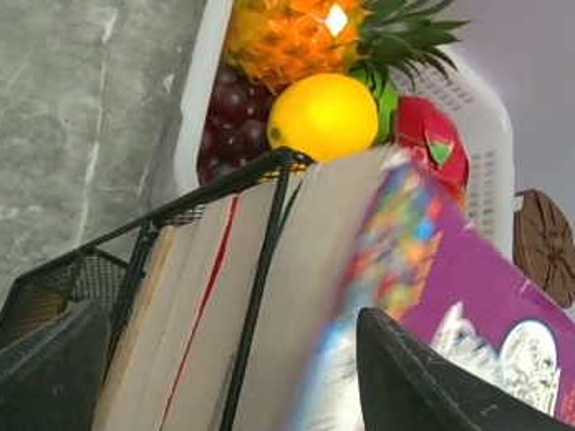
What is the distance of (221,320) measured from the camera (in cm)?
21.4

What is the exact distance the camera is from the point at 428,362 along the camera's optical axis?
0.353 ft

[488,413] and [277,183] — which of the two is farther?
[277,183]

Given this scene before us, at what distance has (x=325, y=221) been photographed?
7.92 inches

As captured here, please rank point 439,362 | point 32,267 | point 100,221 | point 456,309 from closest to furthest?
1. point 439,362
2. point 456,309
3. point 32,267
4. point 100,221

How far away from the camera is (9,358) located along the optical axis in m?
0.103

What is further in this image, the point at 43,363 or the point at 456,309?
the point at 456,309

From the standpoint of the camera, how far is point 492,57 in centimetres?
58.3

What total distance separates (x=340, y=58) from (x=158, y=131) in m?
0.145

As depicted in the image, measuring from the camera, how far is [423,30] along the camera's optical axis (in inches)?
19.72

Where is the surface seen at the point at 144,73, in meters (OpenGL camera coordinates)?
(-0.109, 0.108, -0.494)

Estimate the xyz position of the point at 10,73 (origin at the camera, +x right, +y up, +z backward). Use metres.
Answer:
(-0.182, 0.093, -0.419)

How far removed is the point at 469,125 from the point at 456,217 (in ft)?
1.452

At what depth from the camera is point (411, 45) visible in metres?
0.502

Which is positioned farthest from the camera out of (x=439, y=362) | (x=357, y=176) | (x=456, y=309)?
(x=456, y=309)

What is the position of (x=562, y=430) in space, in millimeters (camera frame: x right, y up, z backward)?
(34, -27, -81)

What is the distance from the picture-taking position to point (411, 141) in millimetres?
568

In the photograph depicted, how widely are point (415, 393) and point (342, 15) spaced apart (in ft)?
1.321

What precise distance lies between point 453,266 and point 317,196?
0.177 feet

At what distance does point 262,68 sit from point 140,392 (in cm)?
28.9

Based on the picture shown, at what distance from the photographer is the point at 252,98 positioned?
0.473 meters

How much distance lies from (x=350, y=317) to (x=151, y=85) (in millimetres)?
357
